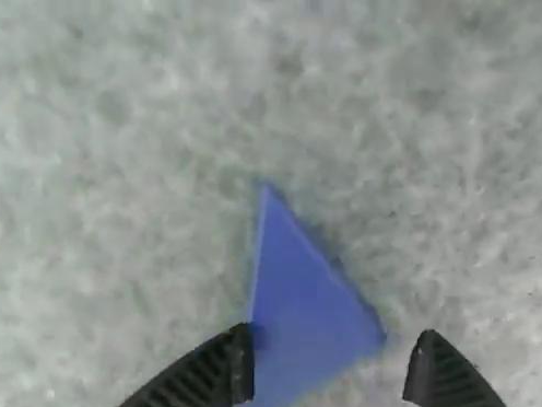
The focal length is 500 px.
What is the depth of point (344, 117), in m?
0.11
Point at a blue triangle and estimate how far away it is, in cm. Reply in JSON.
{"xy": [307, 358], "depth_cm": 12.7}
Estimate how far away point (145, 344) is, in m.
0.13
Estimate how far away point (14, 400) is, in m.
0.14
